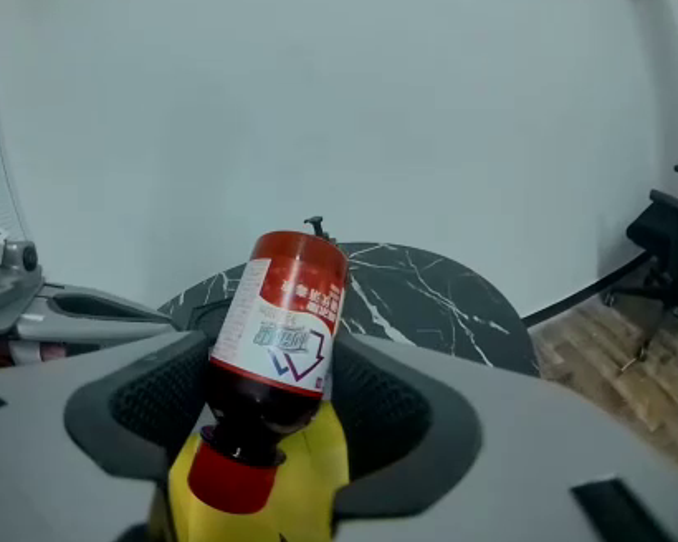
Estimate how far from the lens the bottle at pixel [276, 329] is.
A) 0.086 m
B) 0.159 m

A)

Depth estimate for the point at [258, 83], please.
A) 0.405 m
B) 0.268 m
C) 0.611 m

C)

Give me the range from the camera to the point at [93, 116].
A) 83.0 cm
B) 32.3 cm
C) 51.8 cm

C)

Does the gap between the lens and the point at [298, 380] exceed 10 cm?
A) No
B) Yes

A)

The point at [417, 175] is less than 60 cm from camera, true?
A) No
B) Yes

A)

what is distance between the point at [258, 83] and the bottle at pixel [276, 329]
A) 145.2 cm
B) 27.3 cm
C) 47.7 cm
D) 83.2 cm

D)

